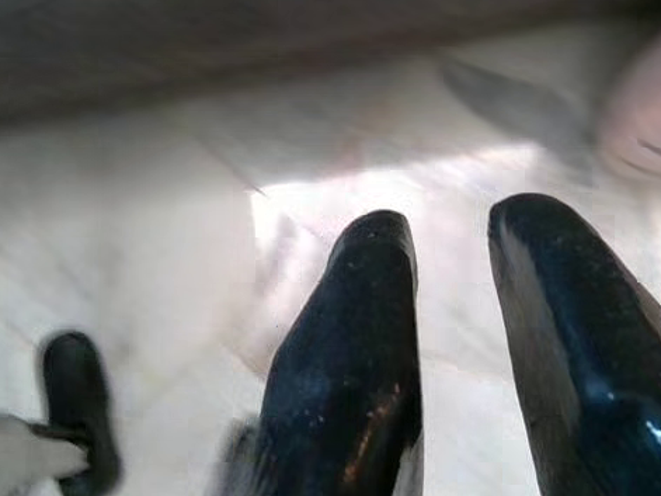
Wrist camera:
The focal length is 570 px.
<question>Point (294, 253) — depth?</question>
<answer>68.1 centimeters</answer>
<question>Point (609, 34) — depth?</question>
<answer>70.4 centimeters</answer>
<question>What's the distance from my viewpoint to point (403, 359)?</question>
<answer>6.2 centimeters</answer>
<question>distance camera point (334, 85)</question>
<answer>70.3 centimeters</answer>
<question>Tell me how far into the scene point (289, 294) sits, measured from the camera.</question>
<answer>67.7 centimeters</answer>
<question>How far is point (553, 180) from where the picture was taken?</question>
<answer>66.0 centimeters</answer>
